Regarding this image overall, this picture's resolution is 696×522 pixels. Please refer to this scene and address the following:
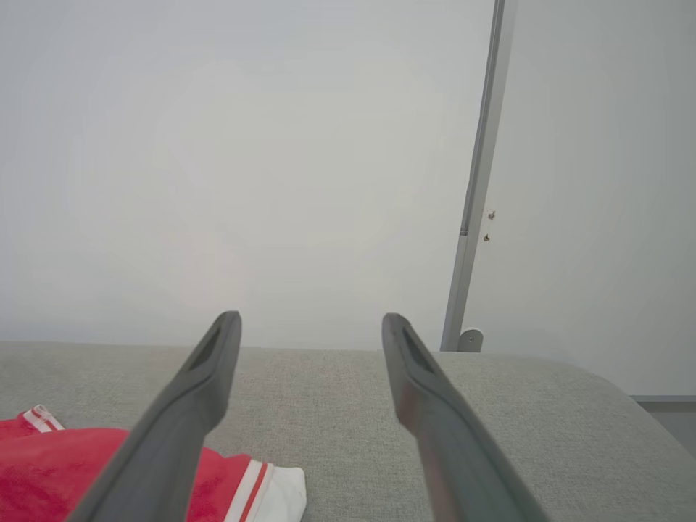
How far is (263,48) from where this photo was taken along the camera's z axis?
0.451 metres

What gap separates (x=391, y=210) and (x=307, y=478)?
37.3 cm

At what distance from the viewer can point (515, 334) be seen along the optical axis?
0.701 m

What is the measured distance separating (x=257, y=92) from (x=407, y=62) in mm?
201

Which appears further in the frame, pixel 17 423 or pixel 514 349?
pixel 514 349

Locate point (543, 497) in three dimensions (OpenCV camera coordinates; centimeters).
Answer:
(14.2, 17.2, 27.3)

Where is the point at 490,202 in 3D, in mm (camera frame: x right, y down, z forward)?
(226, -93, 602)

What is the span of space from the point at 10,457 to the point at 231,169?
39.4cm

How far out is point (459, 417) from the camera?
7.5 centimetres

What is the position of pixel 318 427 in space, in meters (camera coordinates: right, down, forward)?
(-0.026, 0.146, 0.314)

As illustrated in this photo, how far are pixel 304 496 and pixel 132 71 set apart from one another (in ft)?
1.718

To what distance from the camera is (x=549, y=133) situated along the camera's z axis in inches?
22.40

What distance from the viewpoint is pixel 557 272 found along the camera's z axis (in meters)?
0.659

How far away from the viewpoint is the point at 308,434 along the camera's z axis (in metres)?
0.305

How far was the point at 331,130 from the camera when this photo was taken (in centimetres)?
49.3

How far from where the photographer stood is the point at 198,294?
1.823 ft

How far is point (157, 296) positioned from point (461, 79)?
547mm

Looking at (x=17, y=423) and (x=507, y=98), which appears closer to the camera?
(x=17, y=423)

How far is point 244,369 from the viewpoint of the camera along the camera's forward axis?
388 mm

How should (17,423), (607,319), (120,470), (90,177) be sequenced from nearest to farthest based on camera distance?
1. (120,470)
2. (17,423)
3. (90,177)
4. (607,319)

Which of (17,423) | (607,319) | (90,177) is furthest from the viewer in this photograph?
(607,319)

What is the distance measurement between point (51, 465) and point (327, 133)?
1.479 feet

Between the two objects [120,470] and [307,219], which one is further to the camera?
[307,219]
